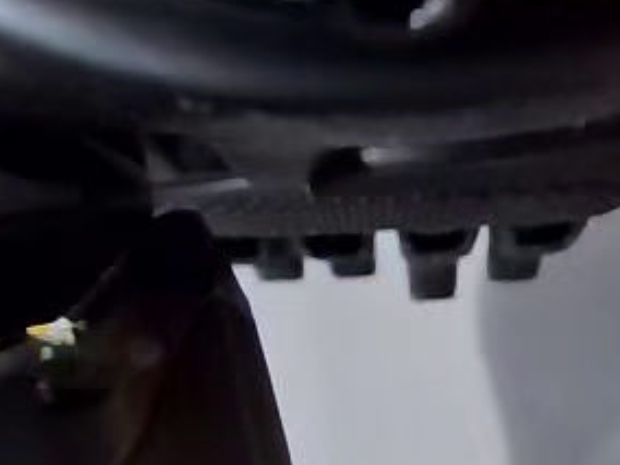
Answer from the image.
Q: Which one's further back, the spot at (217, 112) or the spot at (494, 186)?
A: The spot at (494, 186) is the more distant one.
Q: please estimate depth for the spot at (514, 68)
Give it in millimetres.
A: I'd estimate 63 millimetres.
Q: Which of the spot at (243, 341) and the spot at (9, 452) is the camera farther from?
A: The more distant is the spot at (243, 341).
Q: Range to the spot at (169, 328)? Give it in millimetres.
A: I'd estimate 62 millimetres.
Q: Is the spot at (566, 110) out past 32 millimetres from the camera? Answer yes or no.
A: Yes.
